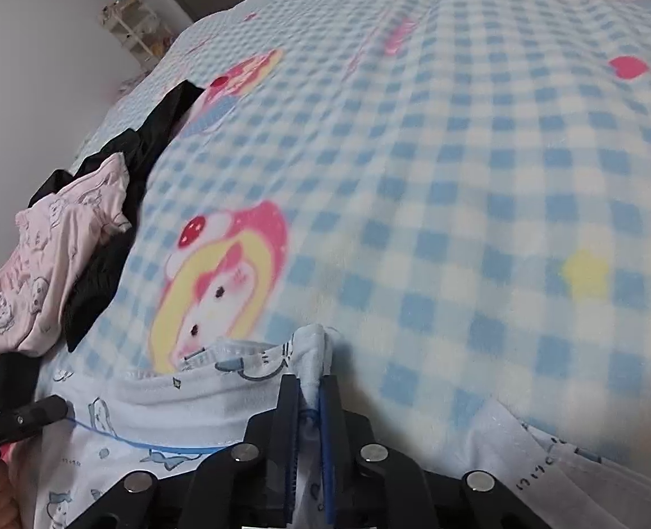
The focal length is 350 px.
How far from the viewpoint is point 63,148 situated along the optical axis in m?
1.529

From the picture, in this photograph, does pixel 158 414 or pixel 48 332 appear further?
pixel 48 332

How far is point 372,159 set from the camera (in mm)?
181

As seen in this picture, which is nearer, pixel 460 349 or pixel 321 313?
pixel 460 349

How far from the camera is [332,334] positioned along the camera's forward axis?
0.445 ft

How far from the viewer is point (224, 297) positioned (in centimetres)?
17.5

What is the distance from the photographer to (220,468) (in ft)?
0.219

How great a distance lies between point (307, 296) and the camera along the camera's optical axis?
0.496 feet

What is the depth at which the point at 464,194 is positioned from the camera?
142 millimetres

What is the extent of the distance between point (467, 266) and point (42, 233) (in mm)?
384

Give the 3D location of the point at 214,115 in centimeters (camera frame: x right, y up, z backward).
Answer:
(-12.4, 17.4, -35.8)

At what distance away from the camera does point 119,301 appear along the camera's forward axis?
0.762 ft

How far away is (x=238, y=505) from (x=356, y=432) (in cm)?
4.0

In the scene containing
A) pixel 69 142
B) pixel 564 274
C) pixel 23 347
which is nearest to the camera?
pixel 564 274

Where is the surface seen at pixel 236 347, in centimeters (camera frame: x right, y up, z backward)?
(-3.8, -3.5, -14.0)

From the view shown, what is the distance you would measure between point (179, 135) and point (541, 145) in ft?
1.268

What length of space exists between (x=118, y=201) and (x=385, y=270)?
28.6 centimetres

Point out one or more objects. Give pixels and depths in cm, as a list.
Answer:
- bed [504, 167]: 14.0 cm
